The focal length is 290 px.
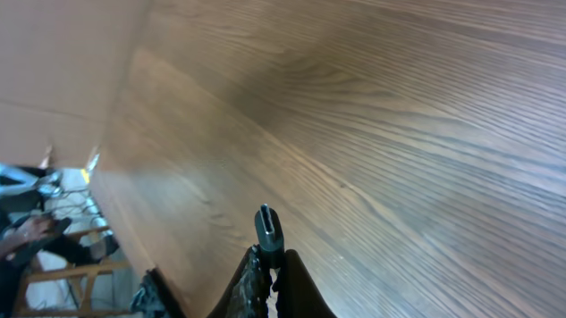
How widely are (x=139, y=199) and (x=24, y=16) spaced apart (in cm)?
43.5

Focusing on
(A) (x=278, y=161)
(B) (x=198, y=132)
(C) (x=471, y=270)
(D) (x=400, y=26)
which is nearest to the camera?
(C) (x=471, y=270)

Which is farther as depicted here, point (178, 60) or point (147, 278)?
point (178, 60)

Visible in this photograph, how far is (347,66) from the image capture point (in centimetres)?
38.1

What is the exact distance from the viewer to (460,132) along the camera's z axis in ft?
0.98

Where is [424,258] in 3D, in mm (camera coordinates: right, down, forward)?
(149, 105, 306)

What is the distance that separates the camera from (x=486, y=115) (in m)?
0.29

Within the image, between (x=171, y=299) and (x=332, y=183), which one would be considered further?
(x=171, y=299)

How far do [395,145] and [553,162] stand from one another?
0.14 meters

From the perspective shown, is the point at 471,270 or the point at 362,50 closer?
the point at 471,270

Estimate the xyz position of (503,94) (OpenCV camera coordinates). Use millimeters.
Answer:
(214, -63, 280)

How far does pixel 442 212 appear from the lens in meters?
0.30

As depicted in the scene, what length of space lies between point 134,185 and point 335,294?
1.706ft

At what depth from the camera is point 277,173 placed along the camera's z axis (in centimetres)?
42.9

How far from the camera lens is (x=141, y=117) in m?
0.68

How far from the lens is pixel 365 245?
0.34m

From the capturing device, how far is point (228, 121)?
0.50 metres

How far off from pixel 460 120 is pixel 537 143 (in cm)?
6.5

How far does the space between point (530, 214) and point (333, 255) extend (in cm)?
20.4

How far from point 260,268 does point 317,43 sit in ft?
1.28

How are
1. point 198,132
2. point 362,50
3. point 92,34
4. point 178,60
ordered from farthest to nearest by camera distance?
1. point 92,34
2. point 178,60
3. point 198,132
4. point 362,50

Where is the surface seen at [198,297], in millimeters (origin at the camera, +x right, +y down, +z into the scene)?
(-146, 241, 501)

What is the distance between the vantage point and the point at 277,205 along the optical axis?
1.388 ft
